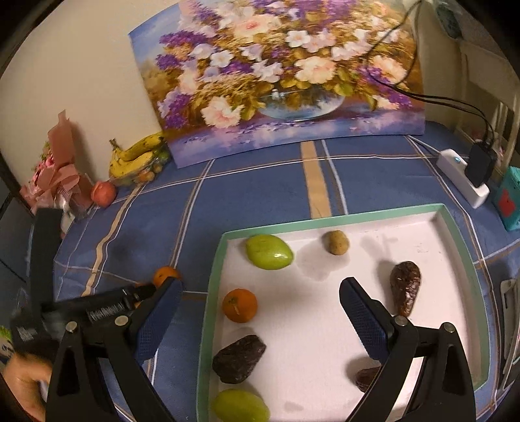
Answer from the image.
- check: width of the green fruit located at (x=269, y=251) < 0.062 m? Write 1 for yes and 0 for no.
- 1
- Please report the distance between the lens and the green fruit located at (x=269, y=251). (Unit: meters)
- 0.200 m
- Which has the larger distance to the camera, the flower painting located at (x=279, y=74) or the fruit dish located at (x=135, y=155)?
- The fruit dish
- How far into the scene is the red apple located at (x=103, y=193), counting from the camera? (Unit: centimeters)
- 43.5 cm
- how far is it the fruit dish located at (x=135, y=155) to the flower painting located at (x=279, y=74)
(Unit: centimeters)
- 40.4 cm
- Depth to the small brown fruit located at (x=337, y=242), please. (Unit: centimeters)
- 20.0 cm
